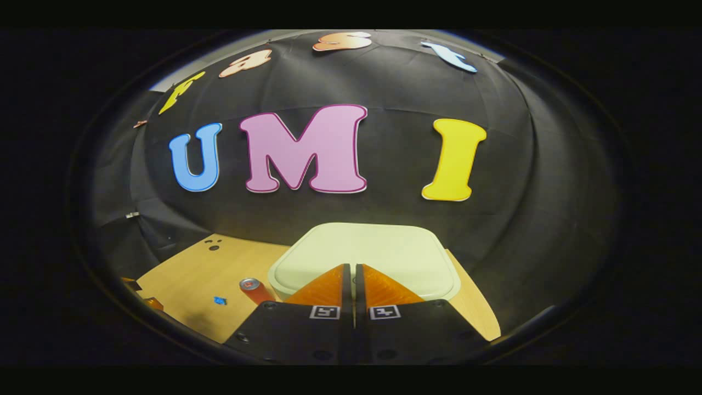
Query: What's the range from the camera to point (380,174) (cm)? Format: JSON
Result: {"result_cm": 41.1}
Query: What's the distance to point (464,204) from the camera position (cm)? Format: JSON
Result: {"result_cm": 43.9}
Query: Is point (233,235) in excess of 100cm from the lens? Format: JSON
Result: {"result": false}
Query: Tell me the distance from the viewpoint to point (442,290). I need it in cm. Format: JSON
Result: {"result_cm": 12.3}
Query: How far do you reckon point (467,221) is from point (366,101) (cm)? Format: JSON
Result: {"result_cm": 53.3}
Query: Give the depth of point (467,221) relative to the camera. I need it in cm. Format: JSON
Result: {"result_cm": 47.3}
